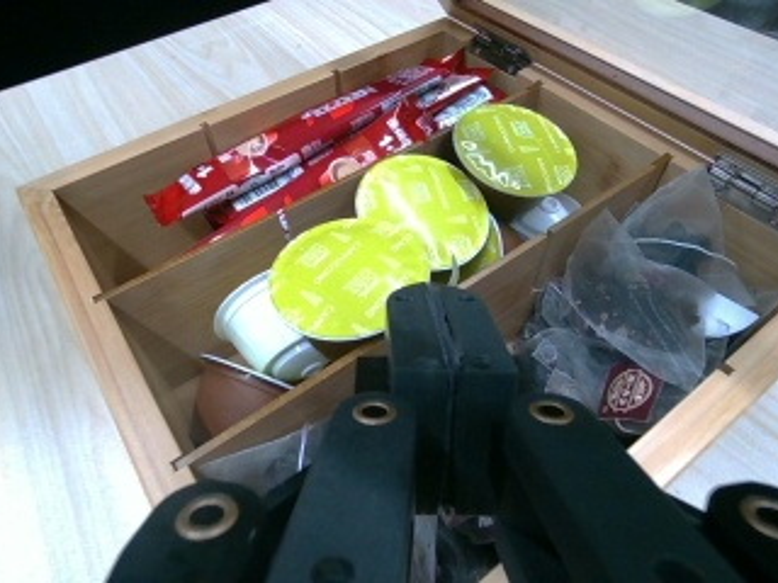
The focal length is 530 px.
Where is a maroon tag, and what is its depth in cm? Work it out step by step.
Pixel: (633, 385)
Edges: (617, 419), (640, 368)
Size in the image = √((640 − 617)² + (419 − 368)²) = 56 px
Actual size ≈ 1.8 cm
Depth = focal length × actual size / size in the image = 530 × 1.8 / 56 = 17.0 cm
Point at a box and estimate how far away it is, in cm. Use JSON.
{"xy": [147, 285], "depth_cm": 18.3}
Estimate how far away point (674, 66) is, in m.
0.390
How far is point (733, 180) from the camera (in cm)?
19.9
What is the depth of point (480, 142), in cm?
21.7
